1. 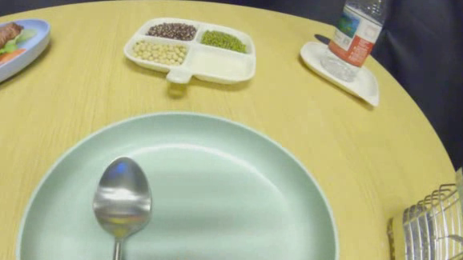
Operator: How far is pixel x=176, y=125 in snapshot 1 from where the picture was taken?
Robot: About 19.3 cm
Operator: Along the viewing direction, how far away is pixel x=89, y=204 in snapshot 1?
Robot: About 14.0 cm
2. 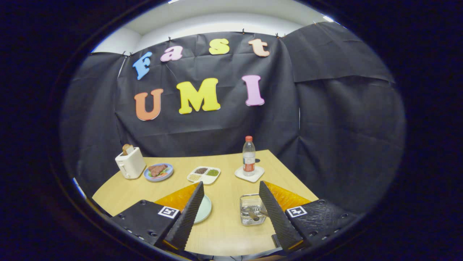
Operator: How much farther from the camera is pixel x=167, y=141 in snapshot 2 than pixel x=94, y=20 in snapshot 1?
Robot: 50.6 cm
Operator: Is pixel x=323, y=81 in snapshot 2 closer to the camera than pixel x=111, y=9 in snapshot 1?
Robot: No
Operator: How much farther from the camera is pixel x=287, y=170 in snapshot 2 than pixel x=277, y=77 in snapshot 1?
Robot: 20.3 cm
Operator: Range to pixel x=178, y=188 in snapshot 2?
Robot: About 44.4 cm
